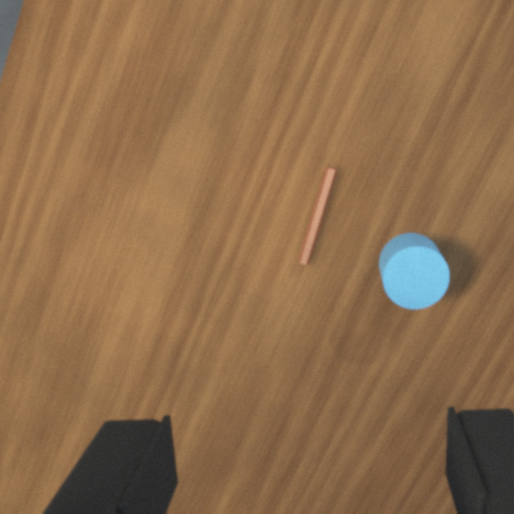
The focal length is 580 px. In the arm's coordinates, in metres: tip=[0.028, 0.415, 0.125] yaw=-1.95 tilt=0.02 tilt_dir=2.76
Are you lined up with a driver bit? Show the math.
Driver bit: pixel (317, 215)
Going straight down, the gripper lands at: (323, 227)
Error right in the picture ≈ -0.003 m
Error up in the picture ≈ 0.007 m
Picture right, in the arm's axes = (cos(yaw), sin(yaw)) = (cos(-1.95), sin(-1.95)) = (-0.370, -0.929)
Picture up, in the arm's axes = (-sin(yaw), cos(yaw)) = (0.929, -0.370)
Move = error right × picture right + error up × picture up = -0.003 × (-0.370, -0.929) + 0.007 × (0.929, -0.370) = (0.008, 0.000) m
New position = tip + move = (0.028, 0.415) + (0.008, 0.000) = (0.036, 0.415) m
Distance to move = √(0.008² + 0.000²) = 0.008 m
Lined up (within 0.02 m)? 0.008 < 0.02, so yes
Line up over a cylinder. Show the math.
Cylinder: pixel (413, 271)
Going straight down, the gripper lands at: (323, 227)
Error right in the picture ≈ 0.044 m
Error up in the picture ≈ -0.017 m
Picture right, in the arm's axes = (cos(yaw), sin(yaw)) = (cos(-1.95), sin(-1.95)) = (-0.370, -0.929)
Picture up, in the arm's axes = (-sin(yaw), cos(yaw)) = (0.929, -0.370)
Move = error right × picture right + error up × picture up = 0.044 × (-0.370, -0.929) + (-0.017) × (0.929, -0.370) = (-0.032, -0.035) m
New position = tip + move = (0.028, 0.415) + (-0.032, -0.035) = (-0.004, 0.380) m
Distance to move = √((-0.032)² + (-0.035)²) = 0.047 m
Lined up before moving (within 0.02 m)? 0.047 ≥ 0.02, so no
